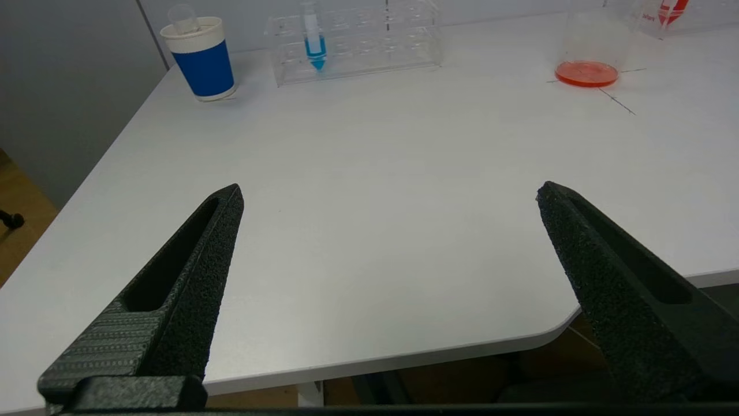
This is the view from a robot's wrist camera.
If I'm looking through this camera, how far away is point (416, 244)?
From the lens, point (416, 244) is about 29.2 centimetres away.
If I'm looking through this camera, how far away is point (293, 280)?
From the lens, point (293, 280) is about 27.9 centimetres away.
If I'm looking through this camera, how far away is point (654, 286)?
From the lens, point (654, 286) is about 8.1 centimetres away.
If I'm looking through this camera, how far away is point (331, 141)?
From the lens, point (331, 141) is about 41.1 centimetres away.
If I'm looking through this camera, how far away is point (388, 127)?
From the lens, point (388, 127) is about 42.0 centimetres away.
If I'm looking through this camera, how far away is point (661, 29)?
From the lens, point (661, 29) is about 54.6 centimetres away.
